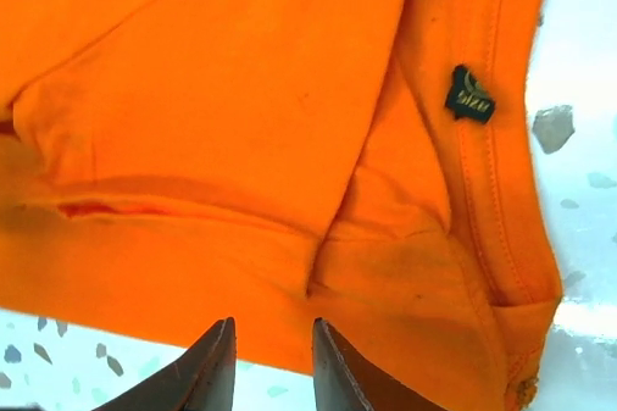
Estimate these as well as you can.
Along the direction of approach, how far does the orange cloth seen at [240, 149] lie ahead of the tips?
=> 8.6 centimetres in the pointing direction.
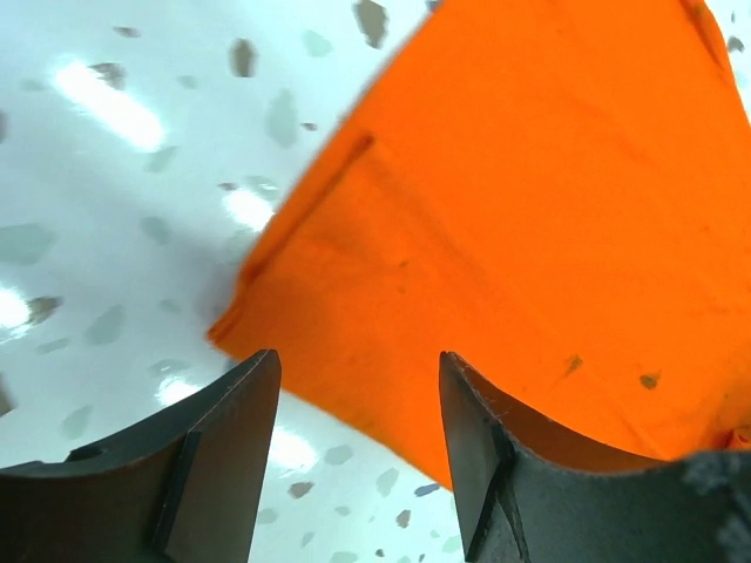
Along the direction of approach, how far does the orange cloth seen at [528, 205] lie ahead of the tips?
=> 11.5 centimetres in the pointing direction.
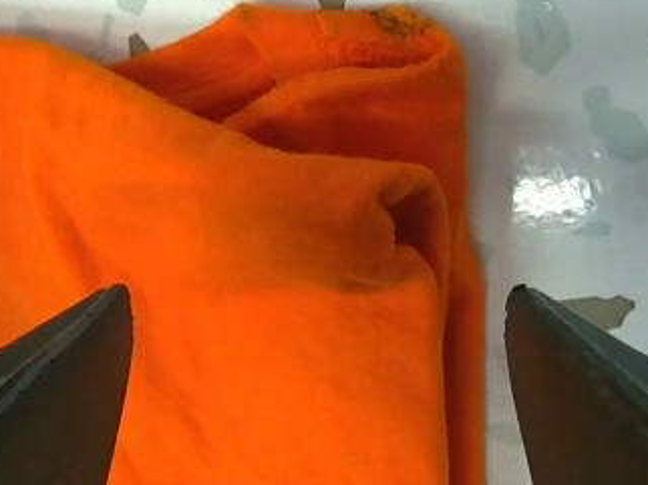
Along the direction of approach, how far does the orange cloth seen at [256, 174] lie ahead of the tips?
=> 3.3 centimetres in the pointing direction.
